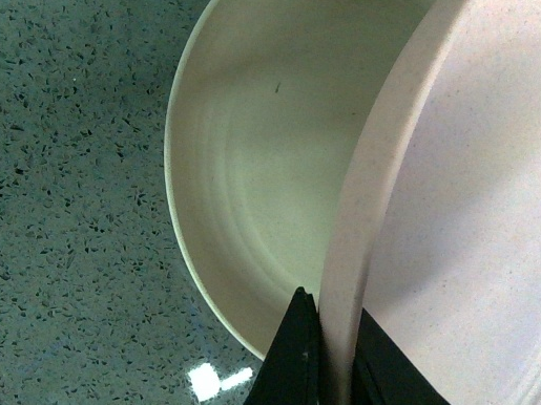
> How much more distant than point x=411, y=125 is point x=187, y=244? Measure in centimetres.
9.1 cm
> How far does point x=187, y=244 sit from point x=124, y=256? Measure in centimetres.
3.7 cm
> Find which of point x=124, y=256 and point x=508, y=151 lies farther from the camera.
Point x=124, y=256
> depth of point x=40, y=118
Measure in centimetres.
17.0 cm
